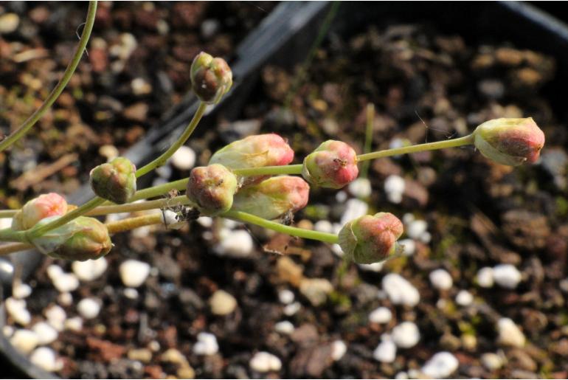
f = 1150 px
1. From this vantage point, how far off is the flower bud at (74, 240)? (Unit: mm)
Somewhere near 98 millimetres.
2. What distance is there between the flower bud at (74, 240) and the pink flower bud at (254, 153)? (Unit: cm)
Looks like 1.8 centimetres.
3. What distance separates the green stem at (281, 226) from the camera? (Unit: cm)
Its depth is about 9.7 centimetres.
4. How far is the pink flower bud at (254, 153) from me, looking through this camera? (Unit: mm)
It's about 103 millimetres away.
